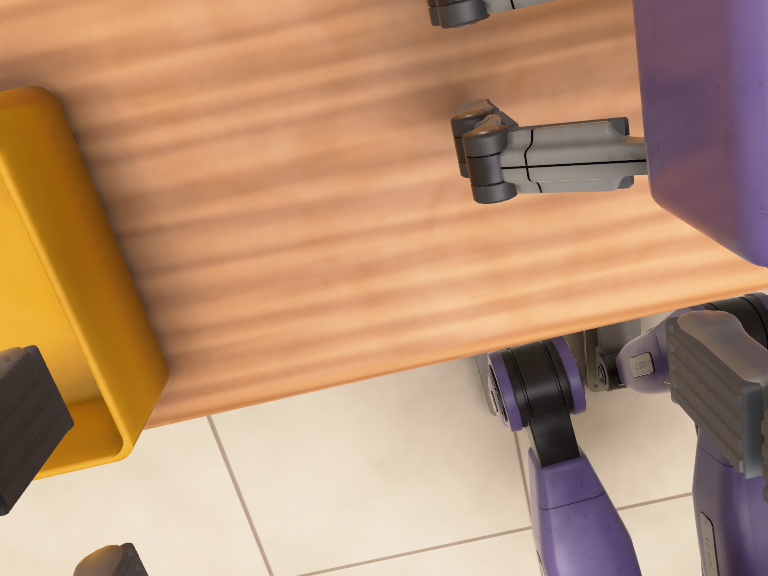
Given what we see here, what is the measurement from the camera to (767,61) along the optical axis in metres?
0.117

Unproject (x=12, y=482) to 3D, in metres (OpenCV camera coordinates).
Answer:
(-0.067, 0.035, 0.123)

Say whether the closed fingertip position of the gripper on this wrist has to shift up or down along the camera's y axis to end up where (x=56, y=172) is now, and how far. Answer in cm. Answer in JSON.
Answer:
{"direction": "up", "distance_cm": 7.6}

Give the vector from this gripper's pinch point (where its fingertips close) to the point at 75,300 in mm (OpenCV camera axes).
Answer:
(-118, -25, 108)

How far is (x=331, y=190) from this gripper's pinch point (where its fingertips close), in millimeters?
175

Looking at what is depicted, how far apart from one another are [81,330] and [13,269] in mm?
80

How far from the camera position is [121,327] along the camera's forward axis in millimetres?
293

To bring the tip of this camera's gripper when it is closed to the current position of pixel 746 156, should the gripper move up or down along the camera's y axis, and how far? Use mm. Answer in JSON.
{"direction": "up", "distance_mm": 54}

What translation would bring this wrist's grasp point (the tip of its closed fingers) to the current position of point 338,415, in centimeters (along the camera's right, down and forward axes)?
(-8.4, 20.8, 111.2)

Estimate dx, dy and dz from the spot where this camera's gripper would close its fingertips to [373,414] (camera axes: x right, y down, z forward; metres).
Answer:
(-0.019, 0.207, 1.114)

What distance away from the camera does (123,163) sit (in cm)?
30.0

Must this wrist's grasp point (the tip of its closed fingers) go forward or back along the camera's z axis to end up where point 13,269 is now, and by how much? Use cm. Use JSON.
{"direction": "forward", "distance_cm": 16.1}

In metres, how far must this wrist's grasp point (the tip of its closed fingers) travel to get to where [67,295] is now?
0.160

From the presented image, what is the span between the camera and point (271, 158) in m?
0.302

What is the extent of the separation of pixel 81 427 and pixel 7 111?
0.144 metres

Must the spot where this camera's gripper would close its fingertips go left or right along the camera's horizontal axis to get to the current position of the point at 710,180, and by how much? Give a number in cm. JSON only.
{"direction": "right", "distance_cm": 6.8}

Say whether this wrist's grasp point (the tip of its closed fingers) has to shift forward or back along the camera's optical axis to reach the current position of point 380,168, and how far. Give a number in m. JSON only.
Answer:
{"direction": "forward", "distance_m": 0.154}

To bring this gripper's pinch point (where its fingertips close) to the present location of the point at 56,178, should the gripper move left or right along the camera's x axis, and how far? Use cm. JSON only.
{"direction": "left", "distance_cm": 12.9}

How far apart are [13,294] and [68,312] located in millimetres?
82

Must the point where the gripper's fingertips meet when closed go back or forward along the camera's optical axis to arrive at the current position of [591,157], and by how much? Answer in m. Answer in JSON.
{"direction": "forward", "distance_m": 0.038}
